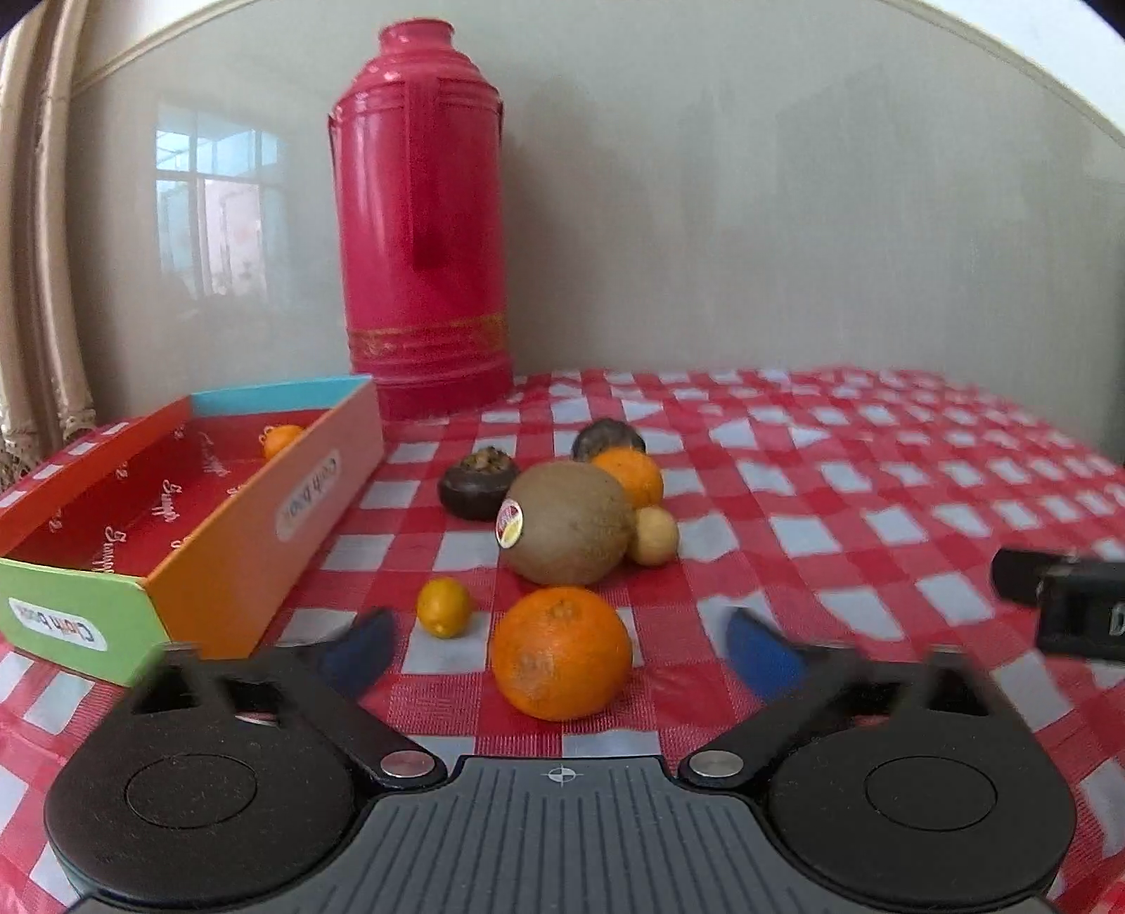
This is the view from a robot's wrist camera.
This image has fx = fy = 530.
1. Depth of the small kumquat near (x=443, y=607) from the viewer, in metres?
0.178
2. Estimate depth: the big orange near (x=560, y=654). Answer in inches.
5.4
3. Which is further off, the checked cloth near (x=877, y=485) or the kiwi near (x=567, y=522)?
checked cloth
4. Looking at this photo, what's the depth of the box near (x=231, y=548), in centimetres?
16.1
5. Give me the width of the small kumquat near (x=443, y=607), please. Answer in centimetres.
2.1
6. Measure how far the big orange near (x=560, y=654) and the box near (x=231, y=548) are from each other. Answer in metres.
0.122
